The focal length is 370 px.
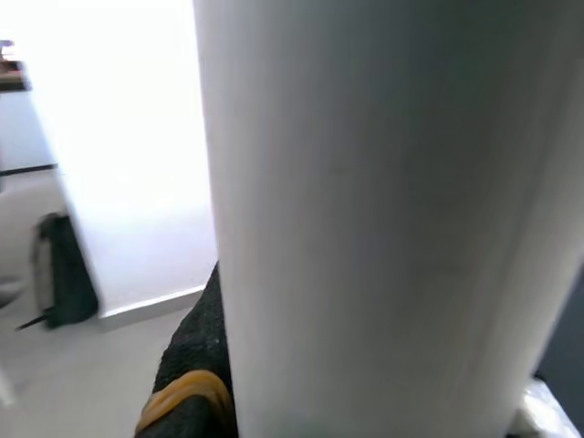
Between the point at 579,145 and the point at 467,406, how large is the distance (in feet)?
0.15

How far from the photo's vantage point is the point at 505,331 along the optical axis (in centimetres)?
6.1

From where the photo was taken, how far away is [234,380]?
0.07m

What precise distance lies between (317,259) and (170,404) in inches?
1.42

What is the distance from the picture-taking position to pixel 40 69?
3.196 feet

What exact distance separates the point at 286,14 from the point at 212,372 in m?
0.06

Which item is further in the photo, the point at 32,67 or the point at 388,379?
the point at 32,67

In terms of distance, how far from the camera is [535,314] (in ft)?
0.20

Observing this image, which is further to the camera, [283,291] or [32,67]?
[32,67]

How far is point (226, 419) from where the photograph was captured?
0.216 feet

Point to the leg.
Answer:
(383, 220)

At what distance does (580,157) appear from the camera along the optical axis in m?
0.05

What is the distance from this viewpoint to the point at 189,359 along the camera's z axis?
67 mm

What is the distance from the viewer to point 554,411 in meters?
0.07

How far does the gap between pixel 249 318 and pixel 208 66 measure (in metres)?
0.04

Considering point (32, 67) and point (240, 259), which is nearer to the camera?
point (240, 259)

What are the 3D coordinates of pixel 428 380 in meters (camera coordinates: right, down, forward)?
(0.023, 0.029, 0.062)

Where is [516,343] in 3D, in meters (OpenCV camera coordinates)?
(0.038, 0.022, 0.063)
